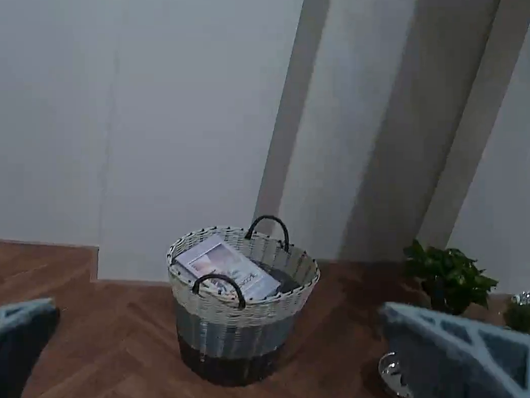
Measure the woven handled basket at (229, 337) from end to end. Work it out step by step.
Real span ≈ 42.1 cm
Edges: (231, 227), (264, 376)
Span in the image = √((264 - 231)² + (376 - 227)²) = 153 px
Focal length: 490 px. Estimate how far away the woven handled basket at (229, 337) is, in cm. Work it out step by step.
Distance = focal length · real span / span in the image = 490 · 42.1 / 153 = 134.8 cm
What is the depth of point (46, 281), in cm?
157.7
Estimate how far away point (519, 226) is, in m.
1.855
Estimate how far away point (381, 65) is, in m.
1.696
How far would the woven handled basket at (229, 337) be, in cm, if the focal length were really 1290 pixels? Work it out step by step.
Distance = focal length · real span / span in the image = 1290 · 42.1 / 153 = 355.0 cm
